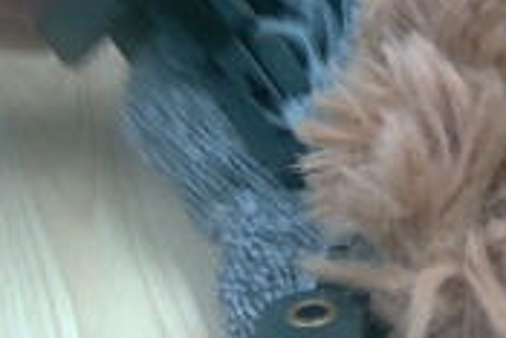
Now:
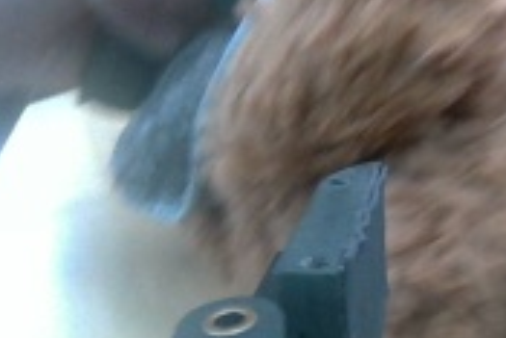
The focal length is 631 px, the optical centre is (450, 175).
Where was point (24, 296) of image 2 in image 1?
out of view
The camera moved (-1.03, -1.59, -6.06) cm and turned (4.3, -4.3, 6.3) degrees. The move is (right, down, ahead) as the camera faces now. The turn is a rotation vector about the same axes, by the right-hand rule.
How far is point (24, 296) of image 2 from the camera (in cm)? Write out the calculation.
In image 1: out of view, so can't triangulate
Estimated depth: about 28.5 cm
